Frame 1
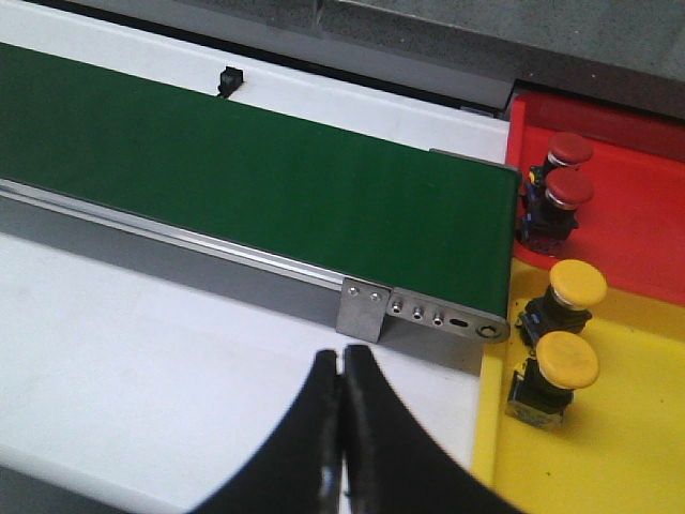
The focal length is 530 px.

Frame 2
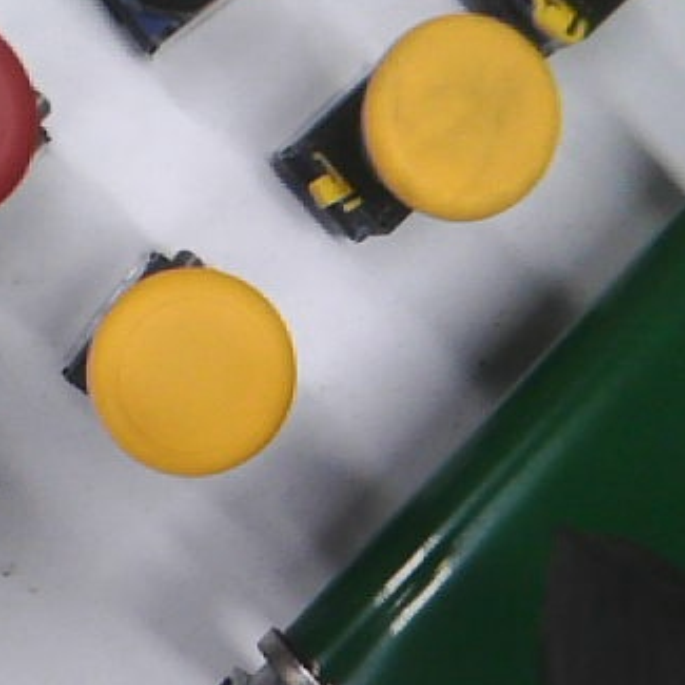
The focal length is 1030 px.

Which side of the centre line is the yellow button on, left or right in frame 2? left
